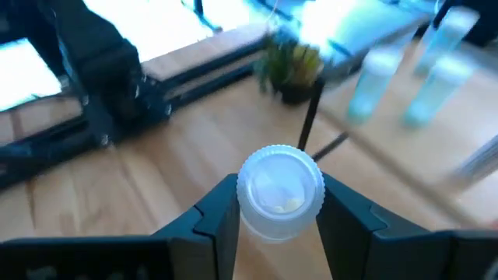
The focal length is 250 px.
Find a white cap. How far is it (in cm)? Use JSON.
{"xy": [281, 183], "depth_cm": 8.7}
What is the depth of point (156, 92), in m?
0.434
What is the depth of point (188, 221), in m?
0.065
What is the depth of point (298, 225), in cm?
8.5
